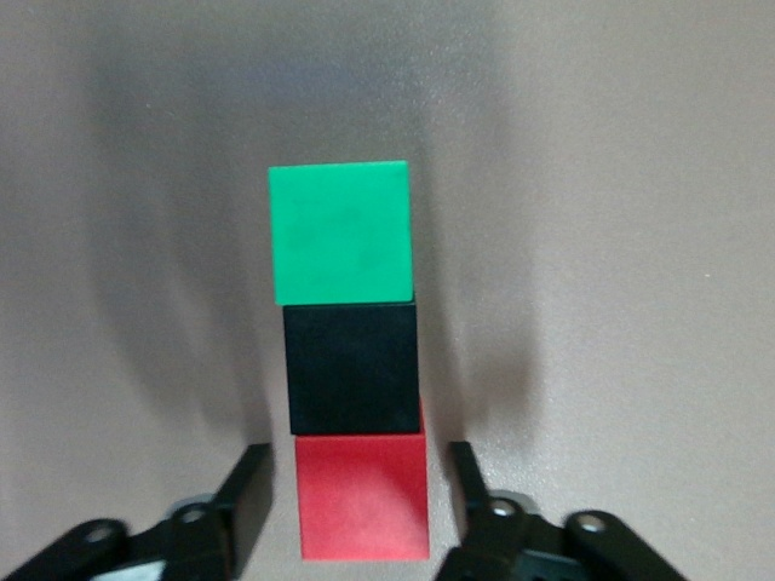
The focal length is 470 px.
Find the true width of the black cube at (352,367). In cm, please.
3.2 centimeters.

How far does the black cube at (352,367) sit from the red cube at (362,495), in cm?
3.3 centimeters.

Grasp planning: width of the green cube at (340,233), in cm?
3.3 centimeters.

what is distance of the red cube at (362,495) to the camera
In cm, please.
11.7 centimeters.

